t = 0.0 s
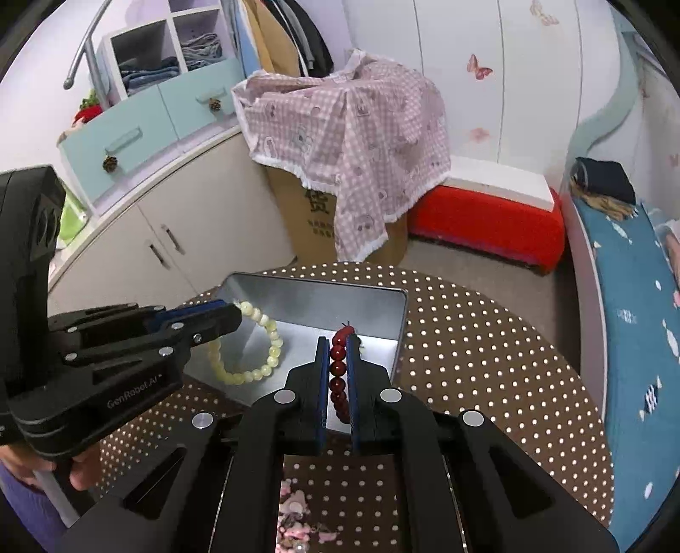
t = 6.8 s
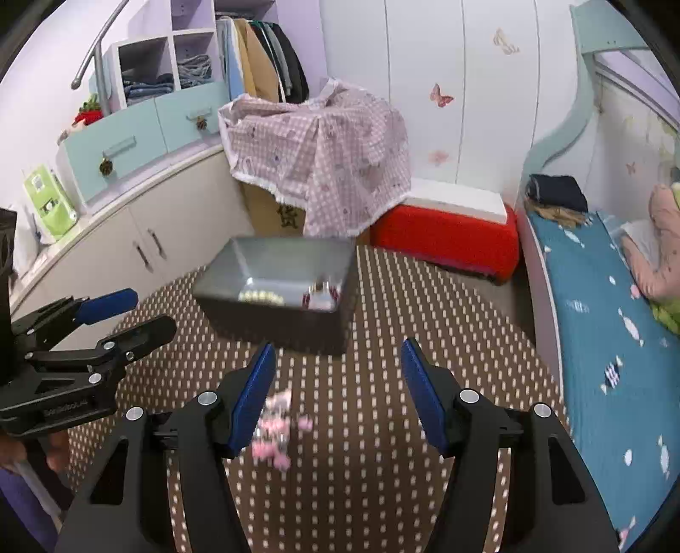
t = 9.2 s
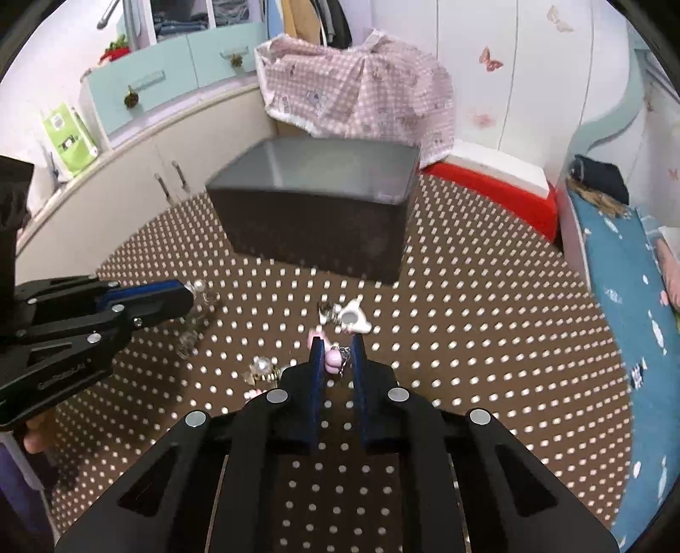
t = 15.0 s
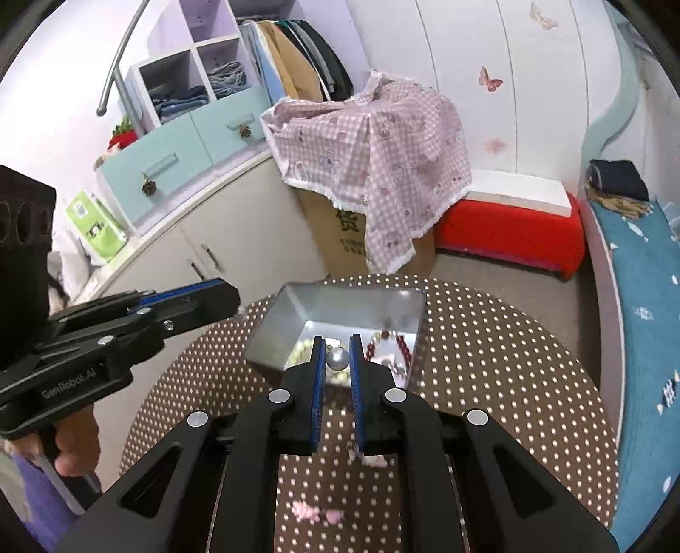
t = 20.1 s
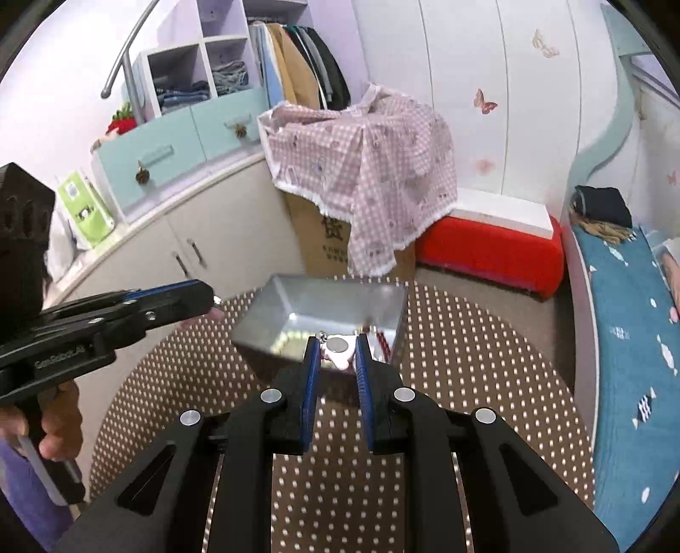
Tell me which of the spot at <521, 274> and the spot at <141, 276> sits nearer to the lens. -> The spot at <141, 276>.
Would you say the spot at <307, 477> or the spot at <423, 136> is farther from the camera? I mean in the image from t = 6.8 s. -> The spot at <423, 136>.
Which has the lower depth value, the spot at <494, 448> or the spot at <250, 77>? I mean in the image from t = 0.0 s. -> The spot at <494, 448>.
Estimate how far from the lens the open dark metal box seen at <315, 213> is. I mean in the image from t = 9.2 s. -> 15.2 centimeters.
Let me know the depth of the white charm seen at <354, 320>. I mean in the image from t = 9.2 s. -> 15.8 centimeters.
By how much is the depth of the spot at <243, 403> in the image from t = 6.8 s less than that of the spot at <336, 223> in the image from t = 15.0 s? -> 98.2 centimeters.
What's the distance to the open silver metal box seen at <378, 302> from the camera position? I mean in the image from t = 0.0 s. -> 17.5 centimeters.
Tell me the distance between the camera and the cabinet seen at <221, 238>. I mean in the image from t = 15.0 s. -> 84.1 centimeters.
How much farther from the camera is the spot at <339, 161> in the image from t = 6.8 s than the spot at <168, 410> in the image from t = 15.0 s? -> 54.3 centimeters.
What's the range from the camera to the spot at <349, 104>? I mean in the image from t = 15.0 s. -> 100.2 centimeters.
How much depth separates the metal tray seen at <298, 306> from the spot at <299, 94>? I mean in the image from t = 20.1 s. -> 64.4 centimeters.
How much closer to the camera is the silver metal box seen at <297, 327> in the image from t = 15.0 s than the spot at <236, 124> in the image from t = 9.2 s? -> 48.4 centimeters.
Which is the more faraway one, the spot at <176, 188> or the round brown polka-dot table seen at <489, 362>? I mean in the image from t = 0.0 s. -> The spot at <176, 188>.
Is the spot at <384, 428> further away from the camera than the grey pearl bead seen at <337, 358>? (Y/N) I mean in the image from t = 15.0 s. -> N.
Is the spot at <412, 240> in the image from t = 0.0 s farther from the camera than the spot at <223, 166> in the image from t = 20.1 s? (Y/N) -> Y.
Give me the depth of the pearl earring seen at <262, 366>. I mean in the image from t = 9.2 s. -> 14.0 centimeters.
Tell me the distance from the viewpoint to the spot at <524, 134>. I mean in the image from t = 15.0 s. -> 88.1 centimeters.
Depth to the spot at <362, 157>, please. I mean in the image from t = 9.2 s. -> 16.7 centimeters.
